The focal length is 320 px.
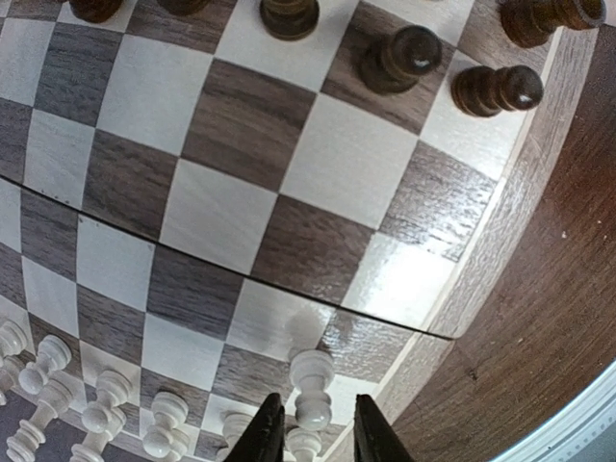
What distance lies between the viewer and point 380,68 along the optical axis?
0.069 meters

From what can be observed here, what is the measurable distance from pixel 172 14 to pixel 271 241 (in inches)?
2.89

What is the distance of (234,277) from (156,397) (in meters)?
0.072

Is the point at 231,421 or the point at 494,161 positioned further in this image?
the point at 231,421

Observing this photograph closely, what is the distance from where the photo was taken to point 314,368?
4.06 inches

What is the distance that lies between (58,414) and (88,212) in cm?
11.1

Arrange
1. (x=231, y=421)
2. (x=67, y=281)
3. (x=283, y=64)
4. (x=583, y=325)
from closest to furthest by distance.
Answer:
1. (x=283, y=64)
2. (x=67, y=281)
3. (x=231, y=421)
4. (x=583, y=325)

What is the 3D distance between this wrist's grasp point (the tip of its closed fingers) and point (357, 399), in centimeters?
1.3

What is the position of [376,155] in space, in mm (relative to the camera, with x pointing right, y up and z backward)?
(17, 24, -87)

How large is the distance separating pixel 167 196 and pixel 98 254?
3.6cm

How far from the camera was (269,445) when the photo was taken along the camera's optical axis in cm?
6.7

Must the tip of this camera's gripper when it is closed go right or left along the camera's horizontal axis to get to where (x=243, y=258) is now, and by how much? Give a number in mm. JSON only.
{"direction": "left", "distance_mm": 23}

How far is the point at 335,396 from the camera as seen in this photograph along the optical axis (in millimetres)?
120

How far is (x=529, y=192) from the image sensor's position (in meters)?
0.092

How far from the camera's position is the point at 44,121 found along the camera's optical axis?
7.6 centimetres

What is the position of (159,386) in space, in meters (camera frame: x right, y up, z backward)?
(-0.066, -0.061, -0.117)

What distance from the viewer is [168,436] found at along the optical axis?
0.103m

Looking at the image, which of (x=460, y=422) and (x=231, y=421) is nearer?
(x=231, y=421)

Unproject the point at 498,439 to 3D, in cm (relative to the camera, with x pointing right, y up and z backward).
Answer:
(13.6, -14.8, -18.5)

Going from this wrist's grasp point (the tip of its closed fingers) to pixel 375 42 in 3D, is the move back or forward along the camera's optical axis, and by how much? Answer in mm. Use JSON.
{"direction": "back", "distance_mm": 25}

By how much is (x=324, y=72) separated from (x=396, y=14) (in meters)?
0.027

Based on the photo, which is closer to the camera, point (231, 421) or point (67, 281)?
point (67, 281)

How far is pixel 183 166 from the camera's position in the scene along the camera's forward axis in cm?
8.5

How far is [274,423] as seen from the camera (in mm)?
75

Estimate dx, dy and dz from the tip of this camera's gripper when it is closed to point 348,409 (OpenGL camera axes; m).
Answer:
(0.012, -0.018, -0.030)

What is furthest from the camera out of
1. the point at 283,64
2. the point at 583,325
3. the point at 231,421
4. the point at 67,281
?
the point at 583,325
